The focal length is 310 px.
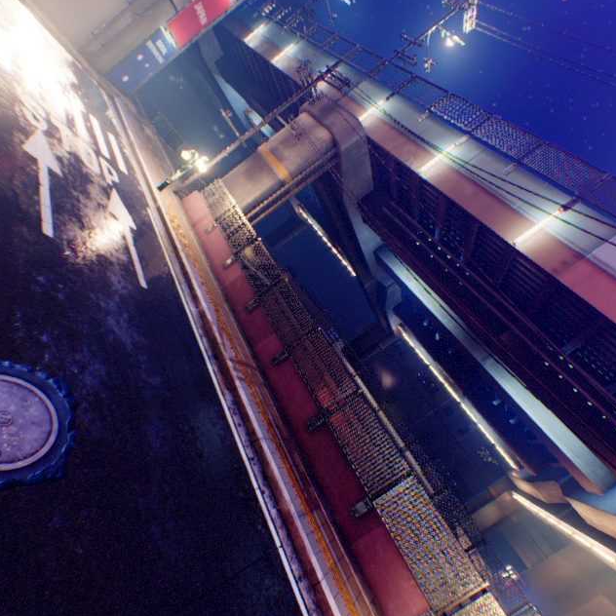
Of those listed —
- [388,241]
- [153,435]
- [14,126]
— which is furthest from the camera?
[388,241]

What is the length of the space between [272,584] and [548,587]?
103 ft

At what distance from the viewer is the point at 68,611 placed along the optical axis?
264 centimetres

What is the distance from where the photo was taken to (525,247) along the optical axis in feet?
35.1

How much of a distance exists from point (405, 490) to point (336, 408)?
2466mm

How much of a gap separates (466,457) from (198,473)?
48086 mm

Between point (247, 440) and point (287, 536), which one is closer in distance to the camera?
point (287, 536)

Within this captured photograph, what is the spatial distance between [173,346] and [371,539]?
6383mm

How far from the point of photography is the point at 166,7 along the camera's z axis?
17.4 meters

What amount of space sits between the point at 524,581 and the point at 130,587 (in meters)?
36.6

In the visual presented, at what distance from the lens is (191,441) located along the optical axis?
5317mm

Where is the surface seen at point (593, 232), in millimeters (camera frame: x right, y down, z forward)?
(9240, -2453, 10101)

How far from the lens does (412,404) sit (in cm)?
4806

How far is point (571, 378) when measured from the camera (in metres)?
11.7

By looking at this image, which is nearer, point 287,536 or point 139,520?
point 139,520

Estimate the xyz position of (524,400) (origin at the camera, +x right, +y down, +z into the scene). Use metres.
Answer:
(11.40, 4.83, 16.41)

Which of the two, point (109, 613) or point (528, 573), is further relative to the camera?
point (528, 573)

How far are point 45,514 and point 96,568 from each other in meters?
0.72

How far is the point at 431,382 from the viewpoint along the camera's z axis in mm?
48763

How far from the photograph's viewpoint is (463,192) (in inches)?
486

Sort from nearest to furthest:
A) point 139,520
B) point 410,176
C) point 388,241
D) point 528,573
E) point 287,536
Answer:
point 139,520 < point 287,536 < point 410,176 < point 388,241 < point 528,573

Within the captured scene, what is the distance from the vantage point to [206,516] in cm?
457

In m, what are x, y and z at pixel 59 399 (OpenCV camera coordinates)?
(-2.98, 1.09, 3.75)
